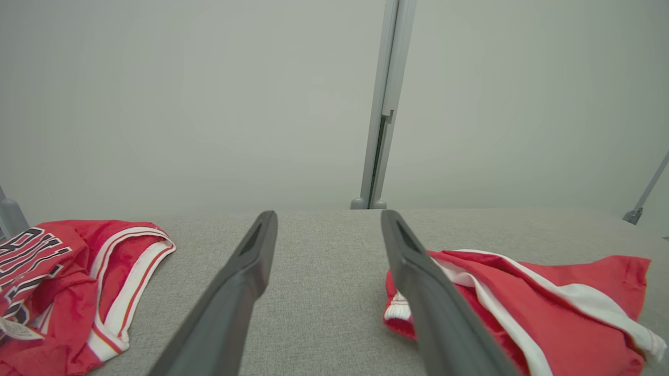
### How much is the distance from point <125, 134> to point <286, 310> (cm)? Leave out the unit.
66.0

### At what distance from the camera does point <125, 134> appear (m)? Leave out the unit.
0.641

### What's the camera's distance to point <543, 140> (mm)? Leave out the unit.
786

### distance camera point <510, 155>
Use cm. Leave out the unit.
79.4

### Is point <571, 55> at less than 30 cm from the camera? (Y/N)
N

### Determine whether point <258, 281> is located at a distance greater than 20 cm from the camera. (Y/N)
N

